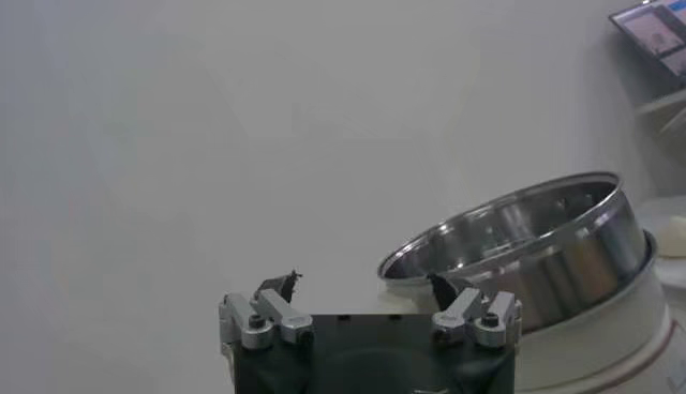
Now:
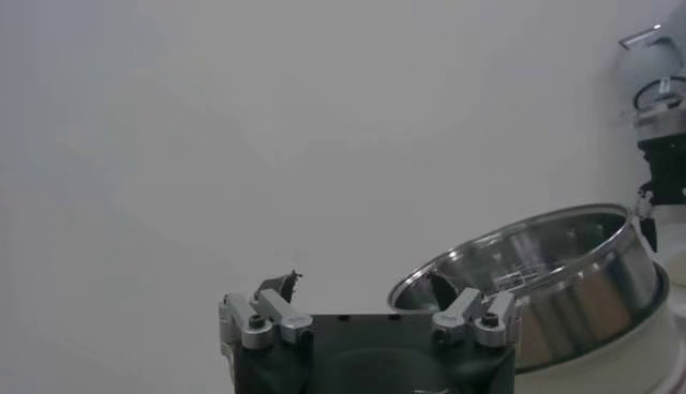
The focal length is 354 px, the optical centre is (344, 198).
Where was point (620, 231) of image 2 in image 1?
[610, 196]
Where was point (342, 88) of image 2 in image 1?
[331, 61]
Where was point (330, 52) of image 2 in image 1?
[319, 24]
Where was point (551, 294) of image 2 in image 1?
[540, 259]
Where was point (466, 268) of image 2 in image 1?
[457, 240]
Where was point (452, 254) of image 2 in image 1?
[444, 227]
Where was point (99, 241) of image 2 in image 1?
[84, 219]
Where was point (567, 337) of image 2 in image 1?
[555, 301]
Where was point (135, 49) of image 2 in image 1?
[114, 19]
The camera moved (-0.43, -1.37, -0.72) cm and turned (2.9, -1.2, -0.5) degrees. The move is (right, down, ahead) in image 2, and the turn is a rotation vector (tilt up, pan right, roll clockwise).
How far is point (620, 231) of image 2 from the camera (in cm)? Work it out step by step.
In image 1: (610, 196)
Lens distortion: small
Without the rotation = (610, 196) rotated by (-2.9, 1.2, 0.5) degrees = (622, 216)
Parallax in y = 216 − 231 = -15 px
Pixels from centre = 216 − 198 = 18 px
Depth = (focal length × move down − pixels from centre × move ahead) / parallax = (354 × (-1.37) − 18 × (-0.72)) / (-15) = (-484.98 − (-12.96)) / (-15) = -472.02 / (-15) = 31.5 cm
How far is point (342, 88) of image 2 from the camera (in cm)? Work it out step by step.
In image 1: (331, 61)
Lens distortion: small
Without the rotation = (331, 61) rotated by (-2.9, 1.2, 0.5) degrees = (340, 81)
Parallax in y = 81 − 88 = -7 px, too small to triangulate
Depth ≈ 76.8 cm
